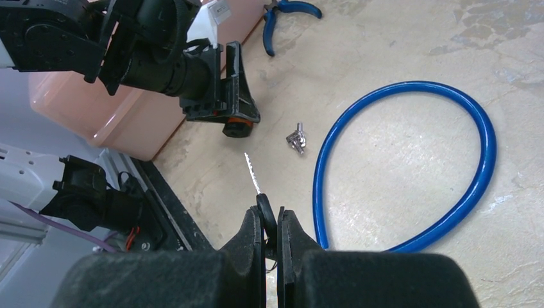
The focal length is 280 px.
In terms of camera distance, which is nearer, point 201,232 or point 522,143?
point 522,143

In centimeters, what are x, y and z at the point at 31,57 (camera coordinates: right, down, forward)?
(-21.5, -8.7, 24.0)

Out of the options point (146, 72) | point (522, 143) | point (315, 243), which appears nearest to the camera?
point (315, 243)

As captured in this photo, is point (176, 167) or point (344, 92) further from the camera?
point (176, 167)

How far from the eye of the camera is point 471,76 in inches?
11.75

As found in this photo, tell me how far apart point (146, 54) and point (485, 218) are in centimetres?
35.3

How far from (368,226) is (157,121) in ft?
1.375

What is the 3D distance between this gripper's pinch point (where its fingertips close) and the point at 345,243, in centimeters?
17.4

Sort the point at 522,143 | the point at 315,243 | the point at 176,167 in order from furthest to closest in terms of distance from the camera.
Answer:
the point at 176,167
the point at 522,143
the point at 315,243

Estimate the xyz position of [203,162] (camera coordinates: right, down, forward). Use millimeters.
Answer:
(-127, 8, 478)

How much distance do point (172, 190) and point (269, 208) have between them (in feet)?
1.312

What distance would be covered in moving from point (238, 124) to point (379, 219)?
251 mm

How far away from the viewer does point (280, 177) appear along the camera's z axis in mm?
376

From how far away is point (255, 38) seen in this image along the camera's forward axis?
0.557 meters

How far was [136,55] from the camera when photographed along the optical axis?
0.901 ft

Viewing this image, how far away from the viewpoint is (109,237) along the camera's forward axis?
1.613 feet

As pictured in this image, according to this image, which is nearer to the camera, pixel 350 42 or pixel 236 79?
pixel 236 79

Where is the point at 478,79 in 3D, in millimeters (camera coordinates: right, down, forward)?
(215, -82, 292)

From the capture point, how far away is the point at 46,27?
22.8cm

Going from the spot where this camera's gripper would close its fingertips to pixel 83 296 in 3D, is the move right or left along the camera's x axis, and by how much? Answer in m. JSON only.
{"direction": "left", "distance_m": 0.019}

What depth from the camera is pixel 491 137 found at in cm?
25.3

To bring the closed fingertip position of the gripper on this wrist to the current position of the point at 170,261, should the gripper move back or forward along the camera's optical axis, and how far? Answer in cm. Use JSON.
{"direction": "back", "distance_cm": 11.3}

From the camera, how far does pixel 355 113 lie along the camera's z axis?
0.352 meters

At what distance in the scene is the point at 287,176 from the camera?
1.217 feet

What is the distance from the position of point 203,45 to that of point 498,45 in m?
0.346

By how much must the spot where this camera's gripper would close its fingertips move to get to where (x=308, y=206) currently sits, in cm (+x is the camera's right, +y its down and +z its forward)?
(4.1, 2.3, 18.8)

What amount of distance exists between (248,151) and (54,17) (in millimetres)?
269
